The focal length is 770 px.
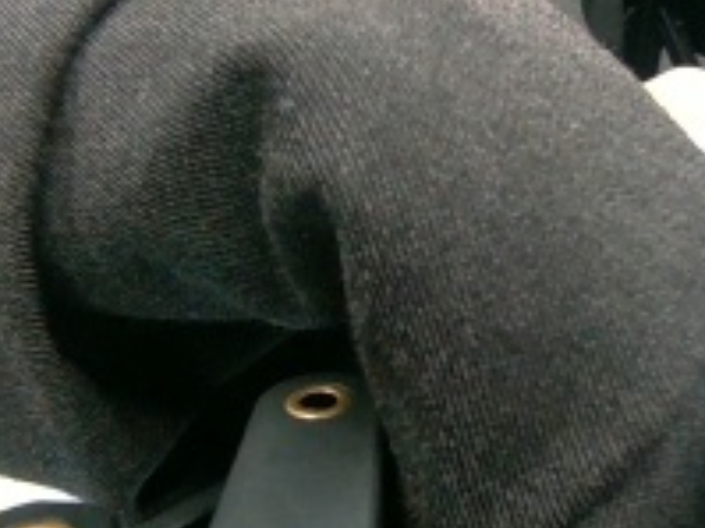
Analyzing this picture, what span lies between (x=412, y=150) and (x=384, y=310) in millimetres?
15

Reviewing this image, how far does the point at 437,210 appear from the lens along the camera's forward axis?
71 mm

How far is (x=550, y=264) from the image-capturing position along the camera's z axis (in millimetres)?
73

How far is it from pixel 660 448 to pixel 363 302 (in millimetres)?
33

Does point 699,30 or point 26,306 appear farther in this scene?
point 699,30

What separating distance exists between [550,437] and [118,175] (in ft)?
0.161

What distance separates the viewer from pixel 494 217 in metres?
0.072

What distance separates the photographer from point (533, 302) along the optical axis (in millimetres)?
72

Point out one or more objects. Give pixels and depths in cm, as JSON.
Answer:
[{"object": "cloth", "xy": [423, 327], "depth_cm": 7.1}]

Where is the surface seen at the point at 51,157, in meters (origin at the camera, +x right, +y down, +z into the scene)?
(-0.030, -0.011, 0.083)

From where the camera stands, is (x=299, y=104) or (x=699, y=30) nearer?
(x=299, y=104)

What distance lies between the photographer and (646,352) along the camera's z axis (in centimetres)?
7.4

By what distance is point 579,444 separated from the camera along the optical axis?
0.072 metres

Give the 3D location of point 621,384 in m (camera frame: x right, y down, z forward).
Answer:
(0.027, 0.012, 0.073)

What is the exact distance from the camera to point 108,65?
0.082m

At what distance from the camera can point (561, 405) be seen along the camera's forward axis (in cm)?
7.2
